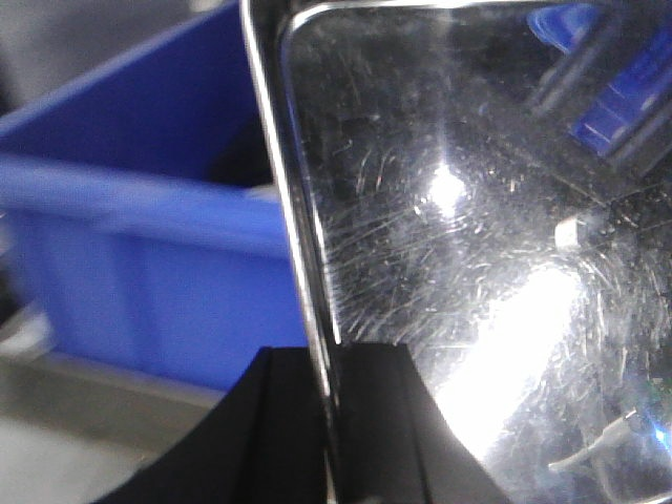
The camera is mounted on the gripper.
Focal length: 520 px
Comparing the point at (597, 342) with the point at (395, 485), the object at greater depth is the point at (597, 342).
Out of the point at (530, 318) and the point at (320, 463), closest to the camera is the point at (320, 463).
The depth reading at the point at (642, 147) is 15.5 cm.
